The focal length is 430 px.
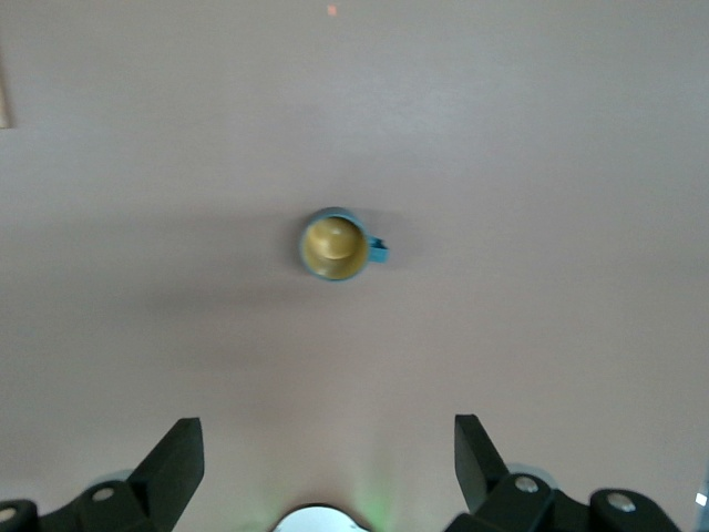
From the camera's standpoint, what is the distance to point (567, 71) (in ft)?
1.81

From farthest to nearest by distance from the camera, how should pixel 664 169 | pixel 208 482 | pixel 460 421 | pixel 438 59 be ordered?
pixel 208 482 → pixel 664 169 → pixel 438 59 → pixel 460 421

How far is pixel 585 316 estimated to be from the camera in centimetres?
64.4

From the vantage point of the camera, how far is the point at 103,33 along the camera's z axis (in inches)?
20.42

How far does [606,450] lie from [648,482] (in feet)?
0.35

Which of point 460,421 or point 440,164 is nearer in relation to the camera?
point 460,421

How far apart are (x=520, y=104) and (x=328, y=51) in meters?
0.26

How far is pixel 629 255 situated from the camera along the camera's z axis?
62.2cm

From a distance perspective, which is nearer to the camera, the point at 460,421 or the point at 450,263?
the point at 460,421

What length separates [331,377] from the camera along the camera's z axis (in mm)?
652

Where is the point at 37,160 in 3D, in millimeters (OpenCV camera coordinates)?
(-416, -140, 552)

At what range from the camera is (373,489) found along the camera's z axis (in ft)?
2.32

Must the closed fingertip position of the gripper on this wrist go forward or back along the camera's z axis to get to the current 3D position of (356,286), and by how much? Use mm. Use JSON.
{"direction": "forward", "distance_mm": 453}

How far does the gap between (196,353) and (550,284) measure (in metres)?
0.53

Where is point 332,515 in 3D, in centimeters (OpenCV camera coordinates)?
(-4.0, 40.9, 70.2)

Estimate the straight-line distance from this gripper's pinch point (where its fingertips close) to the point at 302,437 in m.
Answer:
0.56

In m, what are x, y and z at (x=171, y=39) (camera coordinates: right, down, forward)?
(-0.229, -0.282, 0.523)

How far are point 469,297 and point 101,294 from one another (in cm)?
52.6

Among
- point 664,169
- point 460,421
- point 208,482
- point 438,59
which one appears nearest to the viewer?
point 460,421

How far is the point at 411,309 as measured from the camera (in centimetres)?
62.9

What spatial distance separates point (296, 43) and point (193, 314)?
15.38 inches

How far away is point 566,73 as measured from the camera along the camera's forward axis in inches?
21.80

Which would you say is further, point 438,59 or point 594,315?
point 594,315

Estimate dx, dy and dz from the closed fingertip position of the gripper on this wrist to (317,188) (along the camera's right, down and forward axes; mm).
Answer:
(-43, -166, 415)

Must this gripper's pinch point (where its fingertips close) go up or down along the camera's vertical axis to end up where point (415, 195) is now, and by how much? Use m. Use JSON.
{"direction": "up", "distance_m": 0.158}

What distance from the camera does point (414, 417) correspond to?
0.68m

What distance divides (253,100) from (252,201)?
0.423ft
